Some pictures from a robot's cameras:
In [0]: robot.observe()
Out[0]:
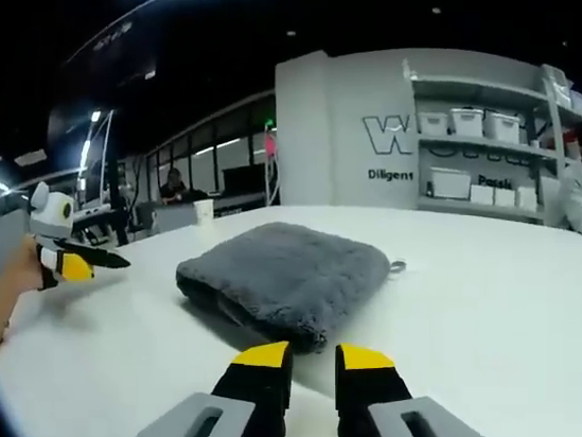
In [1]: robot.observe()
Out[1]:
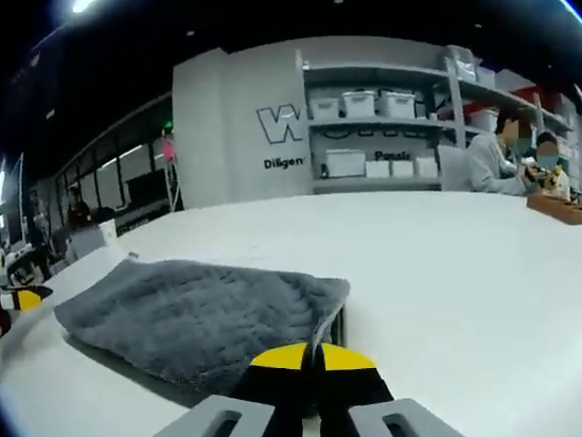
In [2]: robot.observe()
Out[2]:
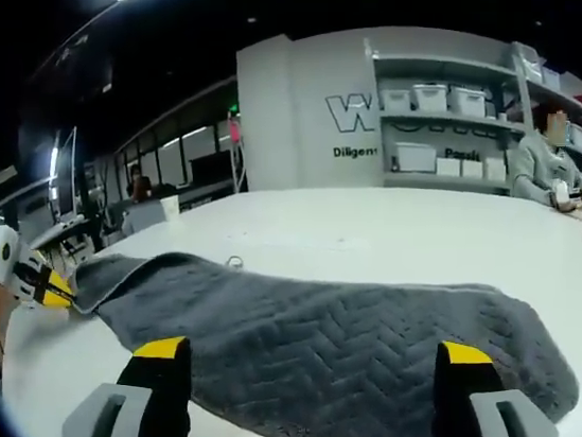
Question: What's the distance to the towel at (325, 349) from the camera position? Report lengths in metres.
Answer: Roughly 0.14 m.

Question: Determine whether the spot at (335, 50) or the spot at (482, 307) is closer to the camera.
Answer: The spot at (482, 307).

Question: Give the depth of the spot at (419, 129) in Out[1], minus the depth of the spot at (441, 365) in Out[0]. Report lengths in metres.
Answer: 2.13 m.

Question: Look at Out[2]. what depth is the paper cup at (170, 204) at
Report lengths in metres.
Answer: Roughly 0.72 m.

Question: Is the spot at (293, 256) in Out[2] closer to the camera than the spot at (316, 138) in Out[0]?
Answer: Yep.

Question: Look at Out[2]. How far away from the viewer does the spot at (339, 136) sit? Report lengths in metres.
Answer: Roughly 2.44 m.

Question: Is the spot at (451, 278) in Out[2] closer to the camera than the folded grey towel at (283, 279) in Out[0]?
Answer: Nope.

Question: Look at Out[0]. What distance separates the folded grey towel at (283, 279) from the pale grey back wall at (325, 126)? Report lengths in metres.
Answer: Roughly 2.58 m.

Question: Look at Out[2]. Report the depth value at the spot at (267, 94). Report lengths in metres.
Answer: Roughly 2.45 m.

